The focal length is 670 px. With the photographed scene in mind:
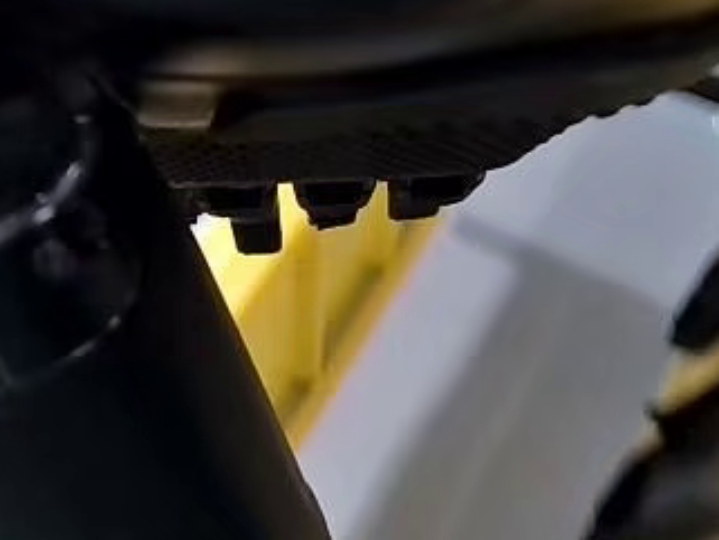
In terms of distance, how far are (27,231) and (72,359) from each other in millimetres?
11

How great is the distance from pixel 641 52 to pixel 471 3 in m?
0.018

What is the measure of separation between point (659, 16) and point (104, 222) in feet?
0.165

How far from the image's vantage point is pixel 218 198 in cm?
9.1

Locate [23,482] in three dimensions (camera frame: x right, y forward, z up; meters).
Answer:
(-0.029, 0.054, -0.018)

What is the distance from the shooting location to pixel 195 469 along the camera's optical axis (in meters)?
0.060

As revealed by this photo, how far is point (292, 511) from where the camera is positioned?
0.070m

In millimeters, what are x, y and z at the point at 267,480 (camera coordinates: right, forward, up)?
(-9, 67, -22)

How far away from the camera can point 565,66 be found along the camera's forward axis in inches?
2.54

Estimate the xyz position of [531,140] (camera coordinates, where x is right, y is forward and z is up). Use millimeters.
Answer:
(18, 77, 13)

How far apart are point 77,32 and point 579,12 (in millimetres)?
40

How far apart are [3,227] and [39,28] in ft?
0.052

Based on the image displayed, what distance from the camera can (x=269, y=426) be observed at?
0.228ft

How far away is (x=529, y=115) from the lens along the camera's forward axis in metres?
0.071

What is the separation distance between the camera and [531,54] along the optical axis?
64 mm

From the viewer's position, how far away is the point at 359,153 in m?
0.075

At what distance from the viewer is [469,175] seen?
8.6 centimetres
